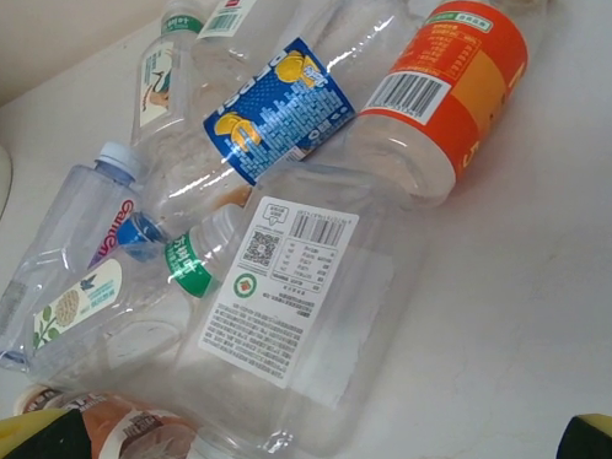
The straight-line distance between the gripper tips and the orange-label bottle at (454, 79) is 178 mm.
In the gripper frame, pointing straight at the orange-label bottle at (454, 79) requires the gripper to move up.
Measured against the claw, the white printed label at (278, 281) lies left.
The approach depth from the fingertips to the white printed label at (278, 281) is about 133 mm.
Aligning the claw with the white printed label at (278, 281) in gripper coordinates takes 21 mm left and 39 mm down.
